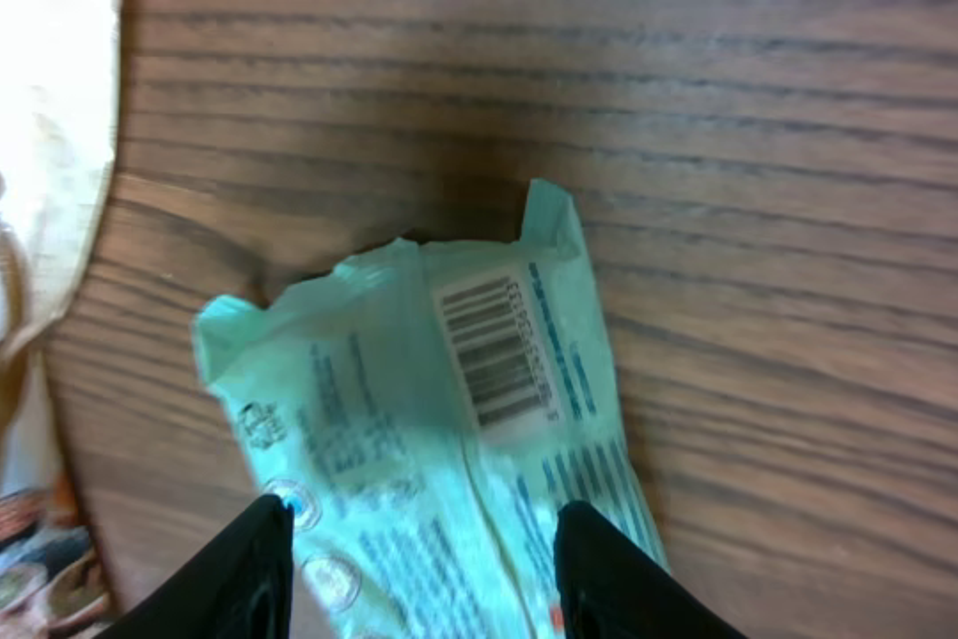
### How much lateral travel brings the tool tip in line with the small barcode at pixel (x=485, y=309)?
For the fingers to line up with the small barcode at pixel (x=485, y=309), the hand should shift 9 mm to the right.

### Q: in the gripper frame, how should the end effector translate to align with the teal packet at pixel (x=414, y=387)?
Aligning the claw with the teal packet at pixel (x=414, y=387) in the end effector's frame takes 5 mm to the left and 13 mm up.

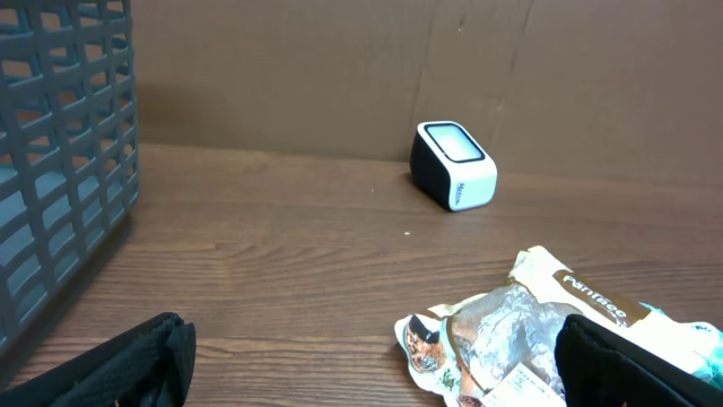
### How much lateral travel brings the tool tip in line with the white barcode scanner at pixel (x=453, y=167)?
For the fingers to line up with the white barcode scanner at pixel (x=453, y=167), the hand should shift 121 mm to the right.

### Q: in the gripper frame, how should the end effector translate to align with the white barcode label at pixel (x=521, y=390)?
Aligning the claw with the white barcode label at pixel (x=521, y=390) in the end effector's frame takes 109 mm to the right and 150 mm down.

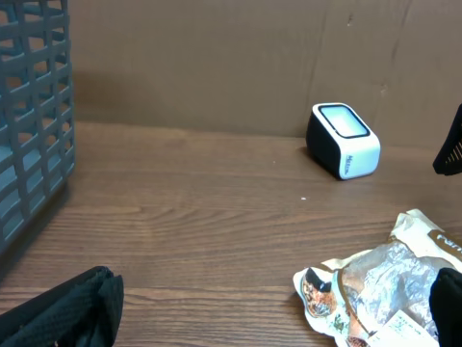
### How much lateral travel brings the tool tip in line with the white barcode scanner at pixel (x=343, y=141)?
For the fingers to line up with the white barcode scanner at pixel (x=343, y=141), the hand should shift 122 mm to the right.

